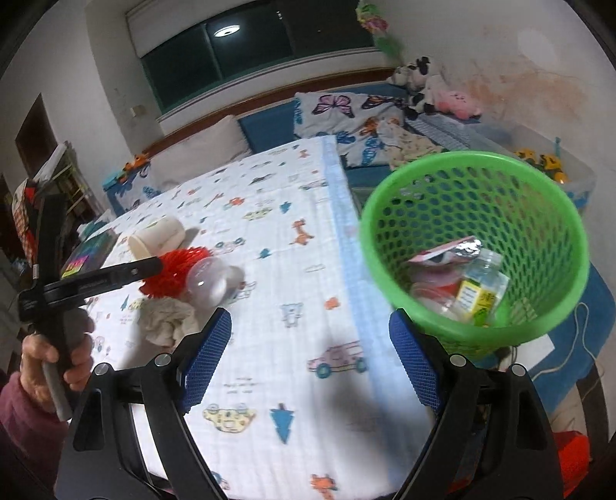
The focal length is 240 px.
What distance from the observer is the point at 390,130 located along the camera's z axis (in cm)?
99.1

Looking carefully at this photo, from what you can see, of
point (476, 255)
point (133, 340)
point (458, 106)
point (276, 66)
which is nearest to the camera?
point (133, 340)

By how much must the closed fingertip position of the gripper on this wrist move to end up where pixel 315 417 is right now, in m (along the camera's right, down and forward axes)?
(0.003, 0.085, 0.010)

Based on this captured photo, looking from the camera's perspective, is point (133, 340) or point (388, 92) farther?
point (388, 92)

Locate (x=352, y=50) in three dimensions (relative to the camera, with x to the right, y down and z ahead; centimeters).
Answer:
(35.1, -164.8, 143.7)

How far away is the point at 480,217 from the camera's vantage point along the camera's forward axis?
0.997 feet

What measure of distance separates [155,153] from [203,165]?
68.9cm

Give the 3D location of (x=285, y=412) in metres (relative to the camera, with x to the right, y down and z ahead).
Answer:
(-0.018, 0.123, 0.146)

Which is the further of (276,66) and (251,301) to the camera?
(276,66)

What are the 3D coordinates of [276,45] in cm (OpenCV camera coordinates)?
(-28.3, -172.7, 146.0)

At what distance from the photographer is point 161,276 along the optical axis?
24.1 cm

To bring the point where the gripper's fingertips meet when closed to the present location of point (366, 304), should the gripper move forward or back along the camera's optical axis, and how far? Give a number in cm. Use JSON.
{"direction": "forward", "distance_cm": 6.7}

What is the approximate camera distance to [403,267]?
33.0cm

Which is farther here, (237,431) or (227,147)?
(227,147)

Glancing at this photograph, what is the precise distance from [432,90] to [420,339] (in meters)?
1.27

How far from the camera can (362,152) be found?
1.03 meters

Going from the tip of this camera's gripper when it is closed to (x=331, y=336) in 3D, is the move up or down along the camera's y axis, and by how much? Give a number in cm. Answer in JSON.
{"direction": "down", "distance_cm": 3.6}

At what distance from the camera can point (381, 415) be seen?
12.7 centimetres

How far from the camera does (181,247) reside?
35.5 cm

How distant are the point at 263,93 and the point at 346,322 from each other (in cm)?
187.8

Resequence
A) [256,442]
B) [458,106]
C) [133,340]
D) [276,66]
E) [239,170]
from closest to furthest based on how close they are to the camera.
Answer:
[256,442] < [133,340] < [239,170] < [458,106] < [276,66]

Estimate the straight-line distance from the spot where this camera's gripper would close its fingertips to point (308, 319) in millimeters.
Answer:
80

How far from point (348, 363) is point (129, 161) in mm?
1925

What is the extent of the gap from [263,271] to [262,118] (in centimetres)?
118.8

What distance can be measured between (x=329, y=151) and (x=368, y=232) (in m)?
0.31

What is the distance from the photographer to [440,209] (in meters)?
0.32

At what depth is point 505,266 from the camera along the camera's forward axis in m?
0.30
